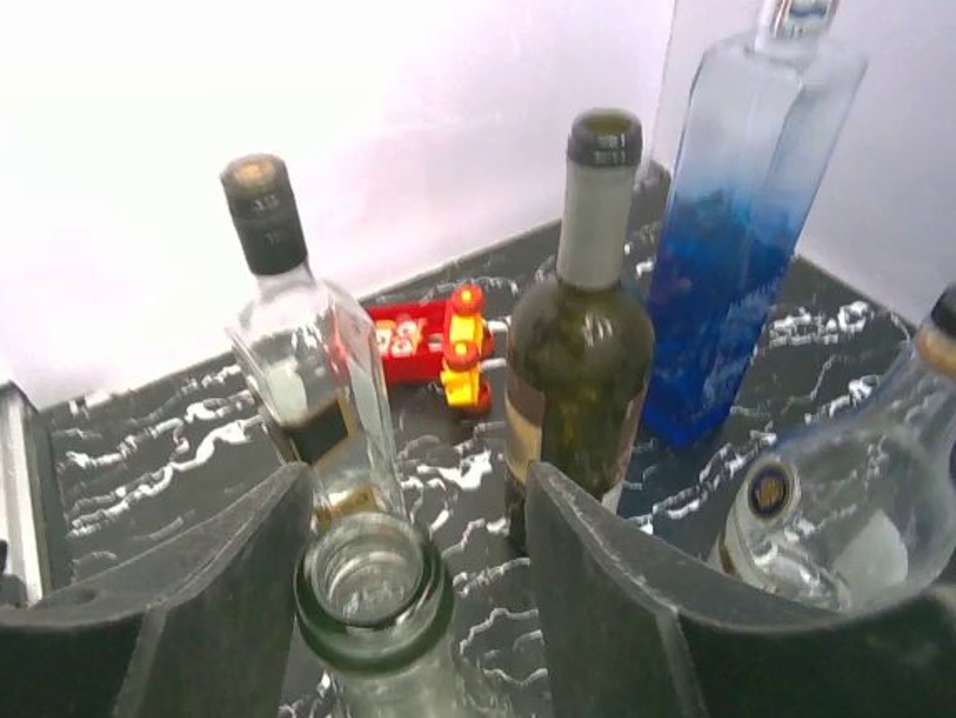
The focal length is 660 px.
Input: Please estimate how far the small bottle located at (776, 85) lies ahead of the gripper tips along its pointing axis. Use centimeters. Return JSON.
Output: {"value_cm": 23.0}
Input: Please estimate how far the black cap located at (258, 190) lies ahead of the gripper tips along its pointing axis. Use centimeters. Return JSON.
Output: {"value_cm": 15.9}
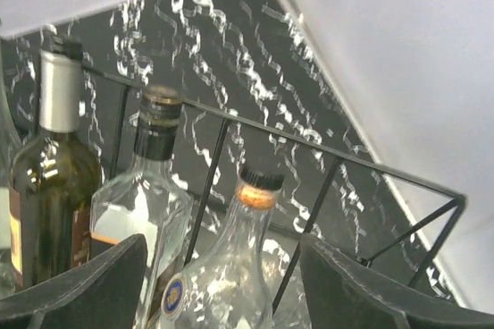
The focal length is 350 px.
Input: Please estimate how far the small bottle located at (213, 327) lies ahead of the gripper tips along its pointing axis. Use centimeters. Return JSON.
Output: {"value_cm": 1.4}
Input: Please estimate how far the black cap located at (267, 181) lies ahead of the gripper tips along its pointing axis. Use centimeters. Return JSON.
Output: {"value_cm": 6.9}
